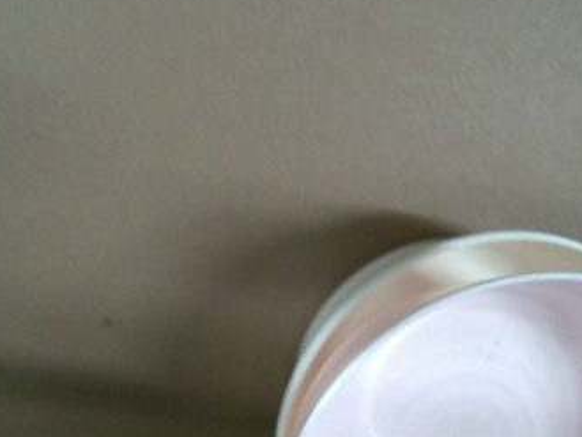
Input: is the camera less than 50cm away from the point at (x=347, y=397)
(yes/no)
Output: yes
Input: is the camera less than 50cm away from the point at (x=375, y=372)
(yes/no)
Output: yes
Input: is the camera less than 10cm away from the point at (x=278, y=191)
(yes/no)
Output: no
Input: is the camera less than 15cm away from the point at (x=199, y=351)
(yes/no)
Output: no
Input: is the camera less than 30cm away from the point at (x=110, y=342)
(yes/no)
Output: yes
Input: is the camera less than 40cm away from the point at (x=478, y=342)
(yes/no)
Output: yes
